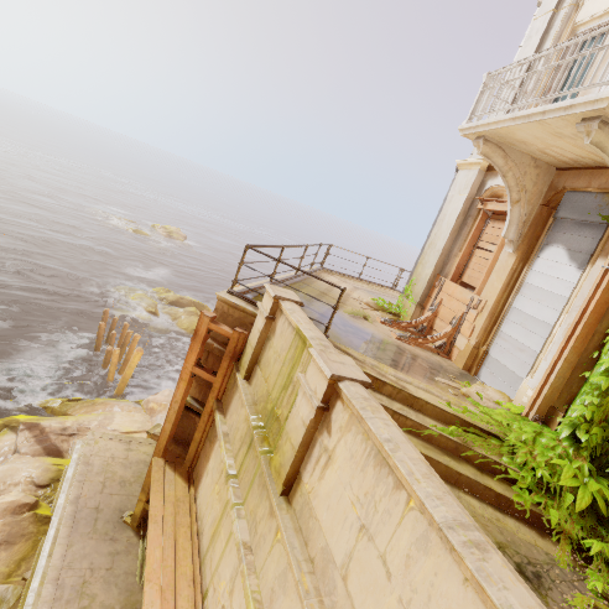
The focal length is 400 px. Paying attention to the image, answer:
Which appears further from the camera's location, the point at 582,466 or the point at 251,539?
the point at 582,466

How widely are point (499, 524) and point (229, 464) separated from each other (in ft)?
11.5

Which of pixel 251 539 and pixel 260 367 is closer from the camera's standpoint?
pixel 251 539

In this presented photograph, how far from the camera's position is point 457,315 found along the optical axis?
31.3 ft

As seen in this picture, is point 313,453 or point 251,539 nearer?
point 313,453

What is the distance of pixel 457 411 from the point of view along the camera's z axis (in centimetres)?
623

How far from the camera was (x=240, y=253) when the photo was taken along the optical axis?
61.5 m

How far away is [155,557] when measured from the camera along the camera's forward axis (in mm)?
5885

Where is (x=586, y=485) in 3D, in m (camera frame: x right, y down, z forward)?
(3.60, 2.30, 5.45)

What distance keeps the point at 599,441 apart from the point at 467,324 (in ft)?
12.1

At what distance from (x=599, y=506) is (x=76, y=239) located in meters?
41.0

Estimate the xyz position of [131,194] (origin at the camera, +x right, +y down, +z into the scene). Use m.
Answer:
(-34.34, -21.88, 75.62)

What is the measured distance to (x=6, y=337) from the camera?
18.6 meters

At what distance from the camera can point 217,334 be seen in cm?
746

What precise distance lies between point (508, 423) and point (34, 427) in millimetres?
12418

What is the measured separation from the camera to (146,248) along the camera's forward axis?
42.7 meters

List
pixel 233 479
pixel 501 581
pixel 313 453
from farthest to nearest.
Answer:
1. pixel 233 479
2. pixel 313 453
3. pixel 501 581

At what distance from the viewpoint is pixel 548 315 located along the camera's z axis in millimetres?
7511

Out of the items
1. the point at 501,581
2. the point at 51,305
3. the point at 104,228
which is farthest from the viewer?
the point at 104,228

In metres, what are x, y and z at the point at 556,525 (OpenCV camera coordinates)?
(3.08, 2.69, 5.24)

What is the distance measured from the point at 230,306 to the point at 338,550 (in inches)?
180

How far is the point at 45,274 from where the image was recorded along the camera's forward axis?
2666cm

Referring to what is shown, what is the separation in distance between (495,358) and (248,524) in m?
5.96
